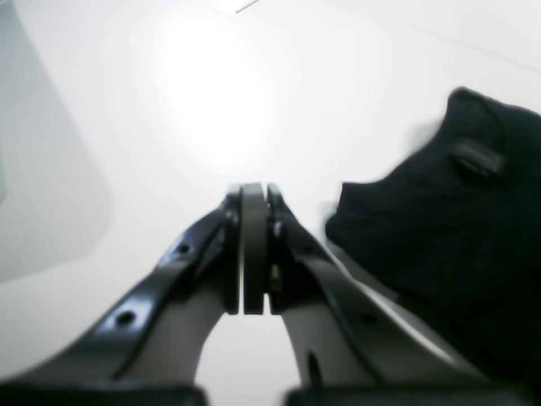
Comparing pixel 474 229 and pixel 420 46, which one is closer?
pixel 474 229

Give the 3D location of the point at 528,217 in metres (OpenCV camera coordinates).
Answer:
(0.198, 0.011, 0.247)

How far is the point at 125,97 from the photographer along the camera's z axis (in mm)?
464

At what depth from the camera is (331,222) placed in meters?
0.28

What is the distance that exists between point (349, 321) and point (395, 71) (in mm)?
372

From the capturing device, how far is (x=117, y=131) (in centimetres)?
42.2

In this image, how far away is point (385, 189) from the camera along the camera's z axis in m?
0.28

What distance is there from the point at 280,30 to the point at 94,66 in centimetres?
34.9

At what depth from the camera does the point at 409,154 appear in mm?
300

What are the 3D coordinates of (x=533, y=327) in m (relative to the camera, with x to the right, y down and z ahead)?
(0.173, 0.083, 0.211)

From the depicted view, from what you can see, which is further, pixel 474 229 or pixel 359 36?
pixel 359 36

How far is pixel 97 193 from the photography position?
1.189 ft

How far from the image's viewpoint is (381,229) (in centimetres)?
26.5

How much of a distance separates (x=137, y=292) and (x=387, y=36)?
0.45 m

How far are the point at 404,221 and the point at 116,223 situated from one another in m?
0.29

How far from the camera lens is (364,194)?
0.29m

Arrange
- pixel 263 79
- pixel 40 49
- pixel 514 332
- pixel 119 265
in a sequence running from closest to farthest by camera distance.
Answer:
pixel 514 332 → pixel 119 265 → pixel 263 79 → pixel 40 49
